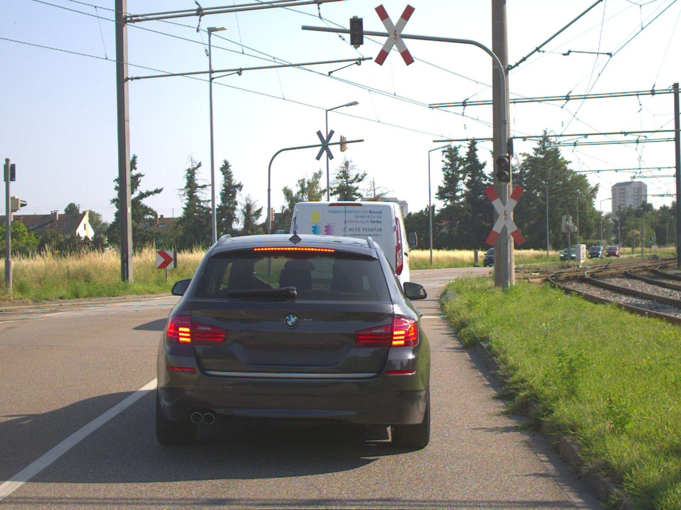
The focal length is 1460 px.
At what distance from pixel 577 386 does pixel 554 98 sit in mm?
50704

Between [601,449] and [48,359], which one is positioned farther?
[48,359]

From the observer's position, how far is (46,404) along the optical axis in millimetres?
12472

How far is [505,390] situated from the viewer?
13927 millimetres

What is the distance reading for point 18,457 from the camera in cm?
961

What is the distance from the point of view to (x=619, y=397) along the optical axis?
10.9 metres

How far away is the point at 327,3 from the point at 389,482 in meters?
29.7

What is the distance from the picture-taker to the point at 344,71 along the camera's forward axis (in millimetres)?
37006

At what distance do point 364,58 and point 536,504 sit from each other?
96.4 feet

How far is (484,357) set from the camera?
17545 mm

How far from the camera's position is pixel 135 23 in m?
39.8

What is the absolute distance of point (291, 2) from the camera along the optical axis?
1488 inches

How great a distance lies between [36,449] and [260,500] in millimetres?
2354

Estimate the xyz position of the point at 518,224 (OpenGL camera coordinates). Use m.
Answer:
(3.66, 0.63, -30.13)

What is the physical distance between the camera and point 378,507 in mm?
8739

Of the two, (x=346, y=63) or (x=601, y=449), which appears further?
(x=346, y=63)

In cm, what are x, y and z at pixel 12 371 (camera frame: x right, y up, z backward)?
(-337, -119, -1495)

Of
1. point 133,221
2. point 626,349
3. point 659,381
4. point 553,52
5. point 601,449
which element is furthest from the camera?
point 133,221

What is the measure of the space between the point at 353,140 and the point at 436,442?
49702mm

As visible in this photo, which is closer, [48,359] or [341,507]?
[341,507]

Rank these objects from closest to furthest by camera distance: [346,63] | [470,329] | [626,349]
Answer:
[626,349] < [470,329] < [346,63]

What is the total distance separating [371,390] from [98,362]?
25.2 feet

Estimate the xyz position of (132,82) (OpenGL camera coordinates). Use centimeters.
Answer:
(-568, 469, -3976)
